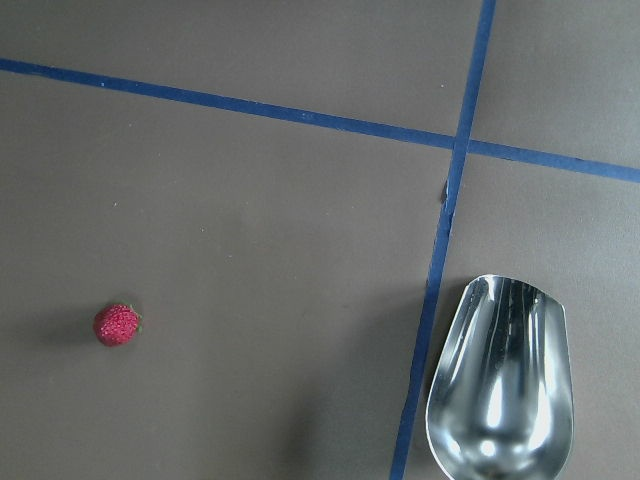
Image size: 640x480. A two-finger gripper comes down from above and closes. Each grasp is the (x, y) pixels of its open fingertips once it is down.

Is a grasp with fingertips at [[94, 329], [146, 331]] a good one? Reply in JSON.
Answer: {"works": true}

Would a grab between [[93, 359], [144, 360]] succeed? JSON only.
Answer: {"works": false, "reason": "misses"}

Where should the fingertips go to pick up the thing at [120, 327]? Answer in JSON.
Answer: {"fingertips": [[110, 291], [130, 355]]}

